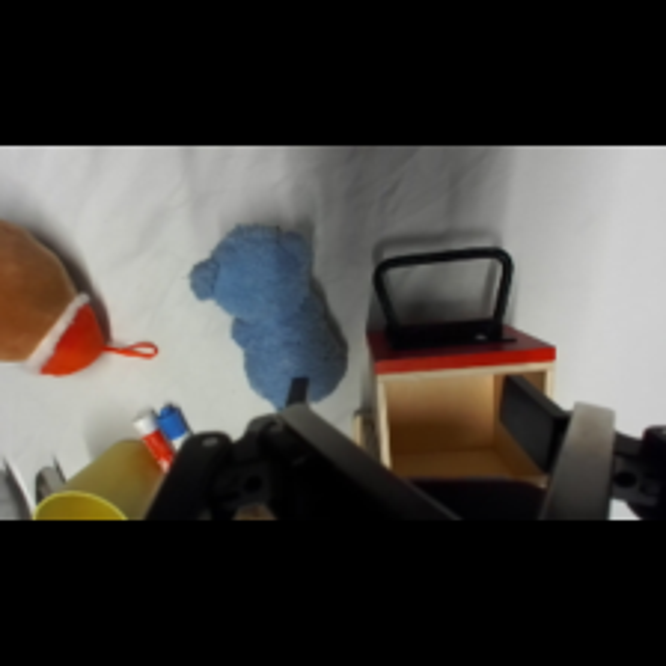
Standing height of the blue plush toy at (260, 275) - 0.08 m
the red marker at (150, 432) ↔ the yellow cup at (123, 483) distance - 0.05 m
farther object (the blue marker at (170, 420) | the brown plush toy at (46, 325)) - The blue marker
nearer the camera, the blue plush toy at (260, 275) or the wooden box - The blue plush toy
